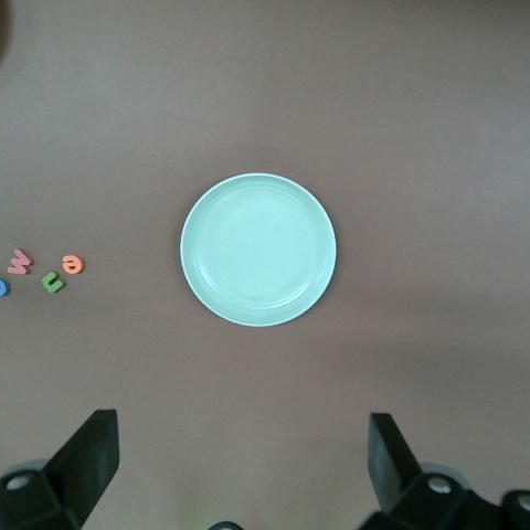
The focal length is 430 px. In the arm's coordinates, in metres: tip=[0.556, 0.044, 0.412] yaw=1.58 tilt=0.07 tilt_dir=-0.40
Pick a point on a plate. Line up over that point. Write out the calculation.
Plate: at (258, 243)
Spot straight below the gripper: (273, 255)
Offset right in the image ≈ -0.018 m
Offset up in the image ≈ 0.016 m
Image right, in the arm's axes = (cos(yaw), sin(yaw)) = (cos(1.58), sin(1.58)) = (-0.009, 1.000)
Image up, in the arm's axes = (-sin(yaw), cos(yaw)) = (-1.000, -0.009)
Move = offset right × image right + offset up × image up = -0.018 × (-0.009, 1.000) + 0.016 × (-1.000, -0.009) = (-0.016, -0.018) m
New position = tip + move = (0.556, 0.044) + (-0.016, -0.018) = (0.540, 0.026) m
Length of the move = √((-0.016)² + (-0.018)²) = 0.024 m
Lined up before moving (within 0.02 m)? 0.024 ≥ 0.02, so no
